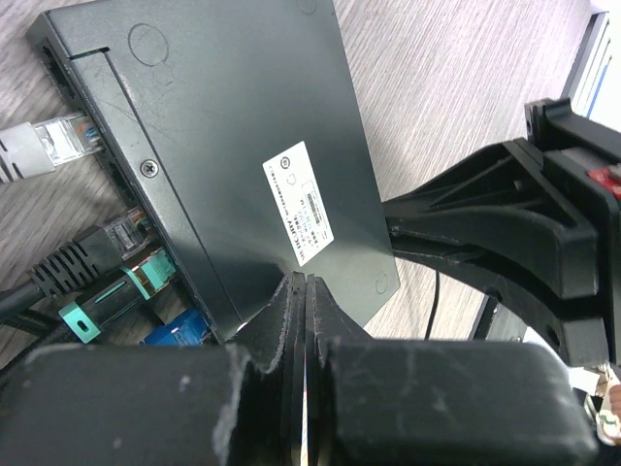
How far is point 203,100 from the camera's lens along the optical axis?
0.117 m

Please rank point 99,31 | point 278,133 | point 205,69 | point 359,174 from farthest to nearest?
point 359,174 > point 278,133 > point 205,69 > point 99,31

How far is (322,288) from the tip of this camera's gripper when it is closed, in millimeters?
26

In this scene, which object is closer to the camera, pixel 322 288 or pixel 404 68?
pixel 322 288

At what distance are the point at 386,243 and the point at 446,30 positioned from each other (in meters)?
0.158

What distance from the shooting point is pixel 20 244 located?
4.40 inches

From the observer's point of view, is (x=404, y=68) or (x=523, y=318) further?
(x=404, y=68)

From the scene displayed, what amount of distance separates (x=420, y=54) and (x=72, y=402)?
25.2 centimetres

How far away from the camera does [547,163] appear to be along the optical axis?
13.8 cm

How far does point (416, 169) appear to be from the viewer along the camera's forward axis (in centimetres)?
24.9

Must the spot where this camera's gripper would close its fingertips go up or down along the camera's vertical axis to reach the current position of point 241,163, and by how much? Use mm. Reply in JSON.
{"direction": "up", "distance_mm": 42}

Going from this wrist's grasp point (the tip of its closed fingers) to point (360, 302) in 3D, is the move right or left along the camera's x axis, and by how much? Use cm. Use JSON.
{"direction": "right", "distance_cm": 2.7}

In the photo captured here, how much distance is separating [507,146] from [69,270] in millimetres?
183

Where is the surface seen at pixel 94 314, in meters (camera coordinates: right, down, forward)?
(-0.065, 0.024, 0.114)

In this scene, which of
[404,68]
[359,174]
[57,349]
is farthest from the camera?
[404,68]

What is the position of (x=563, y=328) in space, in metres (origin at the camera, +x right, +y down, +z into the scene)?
(0.082, 0.030, 0.122)

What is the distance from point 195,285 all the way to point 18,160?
60 millimetres

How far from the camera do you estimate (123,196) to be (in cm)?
12.6

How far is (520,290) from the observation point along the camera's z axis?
0.466 feet

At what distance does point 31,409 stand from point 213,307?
102 mm

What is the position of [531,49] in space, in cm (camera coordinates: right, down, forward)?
(20.4, -17.3, 35.0)

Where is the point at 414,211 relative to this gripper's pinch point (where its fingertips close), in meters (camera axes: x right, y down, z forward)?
(0.054, -0.030, 0.038)

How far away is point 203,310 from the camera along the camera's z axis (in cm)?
13.1

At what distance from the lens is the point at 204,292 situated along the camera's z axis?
12.8cm

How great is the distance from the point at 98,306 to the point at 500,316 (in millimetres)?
394

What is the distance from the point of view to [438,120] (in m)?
0.258

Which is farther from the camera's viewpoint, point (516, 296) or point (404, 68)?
point (404, 68)
